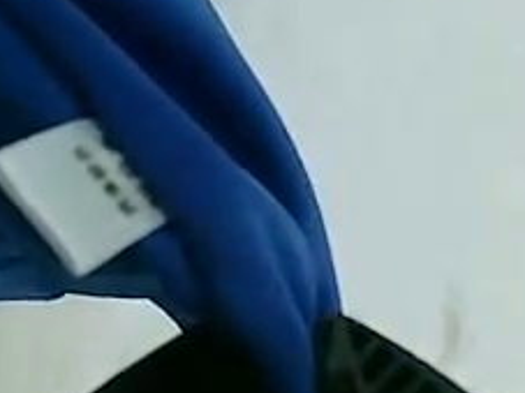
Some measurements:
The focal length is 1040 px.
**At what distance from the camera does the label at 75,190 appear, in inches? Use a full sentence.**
The z-distance from the camera to the label at 75,190 is 4.8 in.

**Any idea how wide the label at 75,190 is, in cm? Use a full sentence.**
The breadth of the label at 75,190 is about 1.7 cm.

